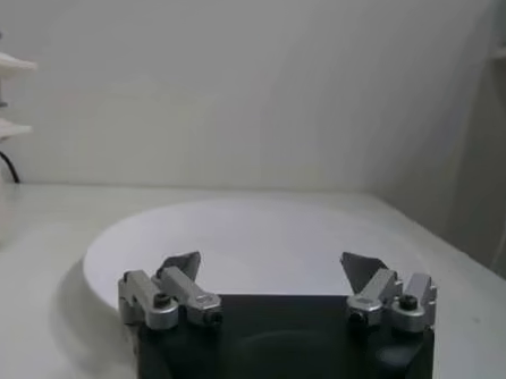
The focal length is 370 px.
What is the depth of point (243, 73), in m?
0.661
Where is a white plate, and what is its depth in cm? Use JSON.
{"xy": [269, 243], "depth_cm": 44.5}
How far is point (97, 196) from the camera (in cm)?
59.9
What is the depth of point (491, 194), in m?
0.767
